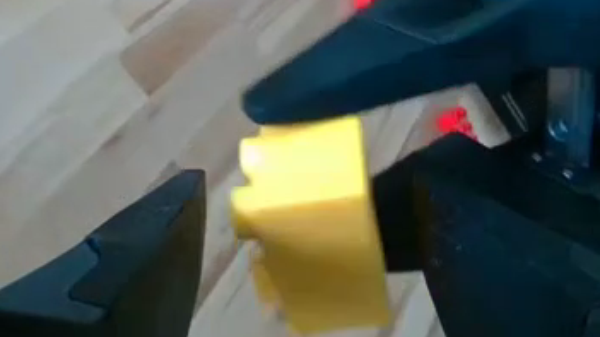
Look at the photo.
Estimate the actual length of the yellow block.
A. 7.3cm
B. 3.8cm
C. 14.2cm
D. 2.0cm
B
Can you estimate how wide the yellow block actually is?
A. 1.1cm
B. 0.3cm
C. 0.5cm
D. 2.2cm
D
